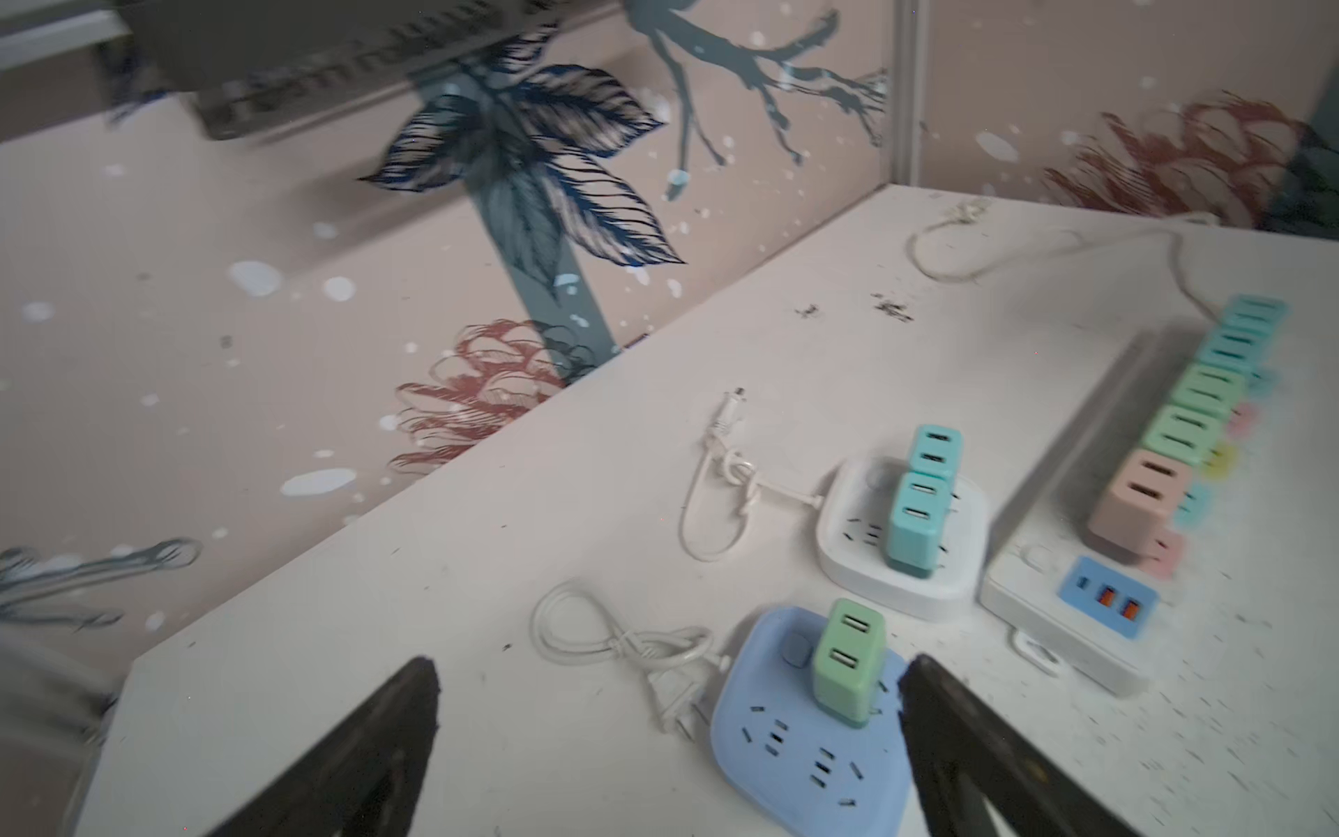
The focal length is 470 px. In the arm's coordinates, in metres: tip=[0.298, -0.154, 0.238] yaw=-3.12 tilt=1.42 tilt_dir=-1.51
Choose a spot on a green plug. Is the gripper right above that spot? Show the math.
Green plug: at (847, 659)
Where the gripper would land: below the picture
Error right in the picture ≈ 0.055 m
Error up in the picture ≈ 0.071 m
Picture right, in the arm's axes = (cos(yaw), sin(yaw)) = (cos(-3.12), sin(-3.12)) = (-1.000, -0.022)
Picture up, in the arm's axes = (-sin(yaw), cos(yaw)) = (0.022, -1.000)
Move = error right * picture right + error up * picture up = 0.055 * (-1.000, -0.022) + 0.071 * (0.022, -1.000) = (-0.053, -0.072) m
New position = tip + move = (0.298, -0.154) + (-0.053, -0.072) = (0.245, -0.226) m
Distance to move = sqrt((-0.053)^2 + (-0.072)^2) = 0.089 m
Lined up (within 0.02 m)? 0.089 >= 0.02, so no
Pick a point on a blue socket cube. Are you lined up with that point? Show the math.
Blue socket cube: at (798, 747)
Where the gripper would land: below the picture
Error right in the picture ≈ 0.023 m
Error up in the picture ≈ 0.055 m
Picture right, in the arm's axes = (cos(yaw), sin(yaw)) = (cos(-3.12), sin(-3.12)) = (-1.000, -0.022)
Picture up, in the arm's axes = (-sin(yaw), cos(yaw)) = (0.022, -1.000)
Move = error right * picture right + error up * picture up = 0.023 * (-1.000, -0.022) + 0.055 * (0.022, -1.000) = (-0.022, -0.056) m
New position = tip + move = (0.298, -0.154) + (-0.022, -0.056) = (0.276, -0.210) m
Distance to move = sqrt((-0.022)^2 + (-0.056)^2) = 0.060 m
Lined up (within 0.02 m)? 0.060 >= 0.02, so no
